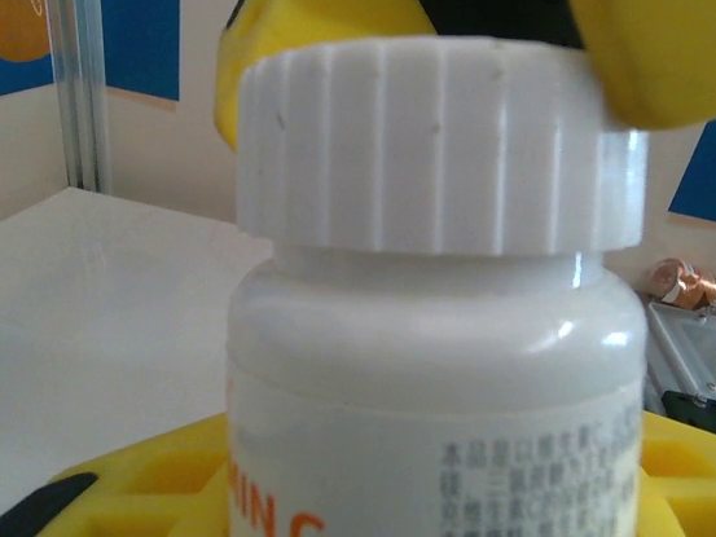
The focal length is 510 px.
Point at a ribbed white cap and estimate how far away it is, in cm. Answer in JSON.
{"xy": [421, 145], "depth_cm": 3.8}
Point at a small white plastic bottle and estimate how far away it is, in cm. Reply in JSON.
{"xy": [435, 348], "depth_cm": 3.8}
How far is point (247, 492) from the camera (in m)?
0.047
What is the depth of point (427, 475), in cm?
3.7
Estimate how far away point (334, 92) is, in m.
0.038
